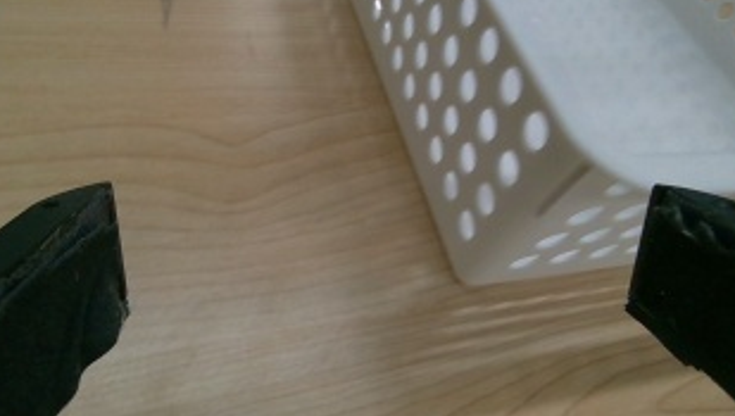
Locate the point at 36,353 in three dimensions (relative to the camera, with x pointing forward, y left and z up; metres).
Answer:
(0.063, 0.043, -0.019)

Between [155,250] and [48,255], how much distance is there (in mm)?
98

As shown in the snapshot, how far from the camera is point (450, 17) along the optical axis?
0.509ft

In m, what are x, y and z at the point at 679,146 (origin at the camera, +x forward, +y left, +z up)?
(0.246, -0.141, 0.028)

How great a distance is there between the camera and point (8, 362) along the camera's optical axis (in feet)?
0.190

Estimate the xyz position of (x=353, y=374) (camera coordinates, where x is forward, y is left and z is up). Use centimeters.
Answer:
(15.6, 0.5, -5.0)

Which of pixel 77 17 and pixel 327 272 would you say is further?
pixel 77 17

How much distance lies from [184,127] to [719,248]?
0.545 feet

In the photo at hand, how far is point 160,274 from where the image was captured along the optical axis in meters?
0.157

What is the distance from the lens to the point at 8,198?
15.6 centimetres

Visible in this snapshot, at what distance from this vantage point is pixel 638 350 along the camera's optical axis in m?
0.185

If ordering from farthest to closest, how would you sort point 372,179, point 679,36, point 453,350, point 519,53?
point 679,36 > point 372,179 > point 453,350 > point 519,53

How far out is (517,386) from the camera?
0.549ft

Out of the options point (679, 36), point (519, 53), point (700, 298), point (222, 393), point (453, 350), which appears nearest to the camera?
point (700, 298)

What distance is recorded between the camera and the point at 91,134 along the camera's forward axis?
177mm

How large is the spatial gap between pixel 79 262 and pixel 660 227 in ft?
0.294

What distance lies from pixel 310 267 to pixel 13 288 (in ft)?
0.377

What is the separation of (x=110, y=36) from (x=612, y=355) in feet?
0.735

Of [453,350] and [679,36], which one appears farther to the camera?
[679,36]

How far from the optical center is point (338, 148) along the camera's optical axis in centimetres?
20.0

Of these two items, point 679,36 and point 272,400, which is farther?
point 679,36

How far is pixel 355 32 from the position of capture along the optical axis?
23.9 centimetres

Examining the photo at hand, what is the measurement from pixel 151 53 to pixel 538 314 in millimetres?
179
